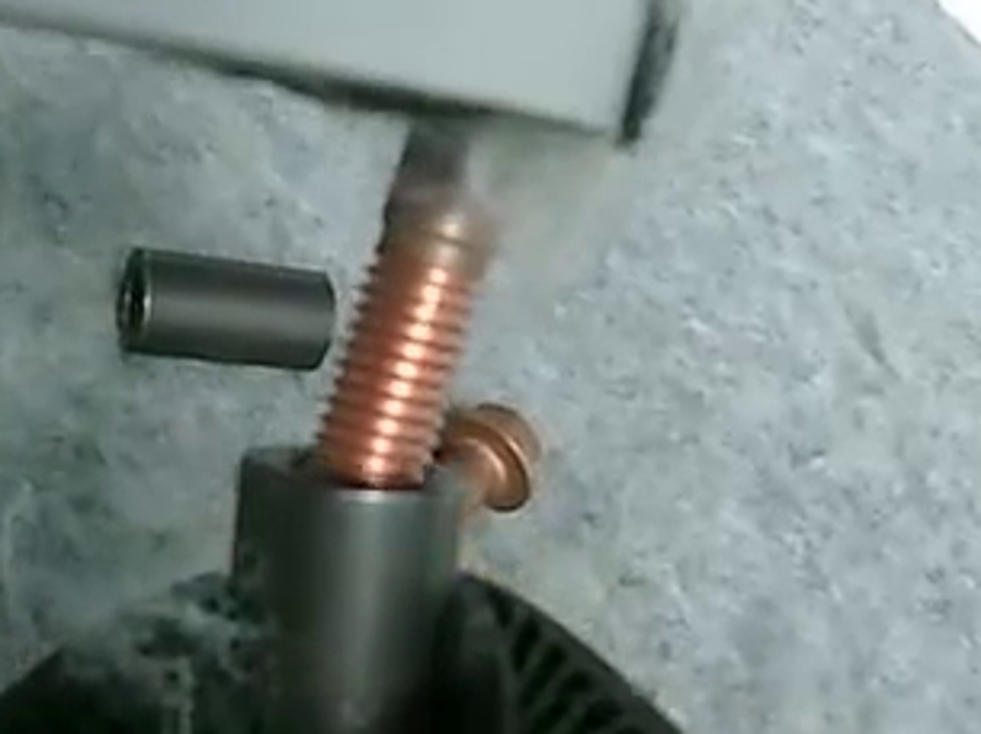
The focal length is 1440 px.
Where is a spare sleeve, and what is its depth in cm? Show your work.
Pixel: (222, 306)
Endpoints: (219, 364), (232, 259)
Span in pixels = √((232 - 219)² + (364 - 259)²) = 106 px
Actual span ≈ 1.7 cm
Depth = focal length × actual span / span in pixels = 1440 × 1.7 / 106 = 23.1 cm
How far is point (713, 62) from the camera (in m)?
0.366
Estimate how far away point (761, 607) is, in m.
0.256
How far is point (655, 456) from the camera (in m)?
0.268
